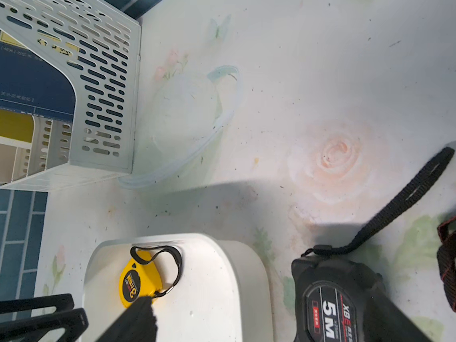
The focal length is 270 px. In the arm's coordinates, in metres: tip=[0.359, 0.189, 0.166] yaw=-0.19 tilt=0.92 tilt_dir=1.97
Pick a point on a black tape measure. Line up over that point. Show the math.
Black tape measure: at (334, 283)
Where the gripper would land: (353, 267)
Error right in the picture ≈ -0.011 m
Error up in the picture ≈ -0.009 m
Picture right, in the arm's axes = (cos(yaw), sin(yaw)) = (cos(-0.19), sin(-0.19)) = (0.982, -0.189)
Picture up, in the arm's axes = (-sin(yaw), cos(yaw)) = (0.189, 0.982)
Move = error right * picture right + error up * picture up = -0.011 * (0.982, -0.189) + (-0.009) * (0.189, 0.982) = (-0.013, -0.007) m
Goal = tip + move = (0.359, 0.189) + (-0.013, -0.007) = (0.346, 0.182) m
Distance to move = sqrt((-0.013)^2 + (-0.007)^2) = 0.015 m
Lined up already (within 0.02 m)? 0.015 < 0.02, so yes
